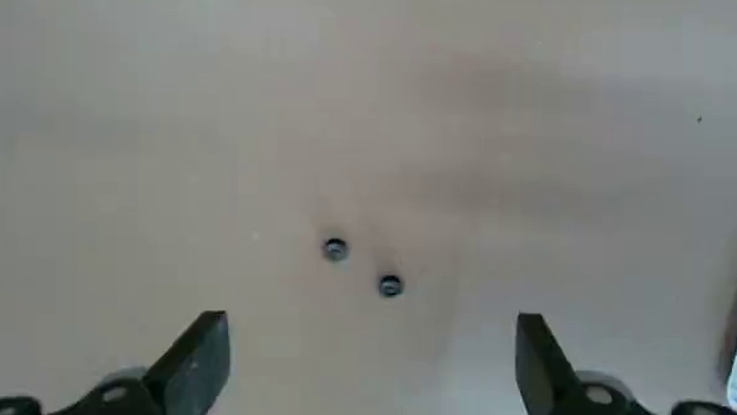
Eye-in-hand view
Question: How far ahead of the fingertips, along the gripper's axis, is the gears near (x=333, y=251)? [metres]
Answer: ~0.293 metres

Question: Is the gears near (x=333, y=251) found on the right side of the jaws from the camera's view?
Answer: no

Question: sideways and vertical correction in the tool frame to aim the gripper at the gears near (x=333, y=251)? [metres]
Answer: left 0.060 metres, down 0.072 metres

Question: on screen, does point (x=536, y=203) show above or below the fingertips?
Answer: above

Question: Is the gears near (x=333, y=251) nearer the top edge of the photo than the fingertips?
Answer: yes

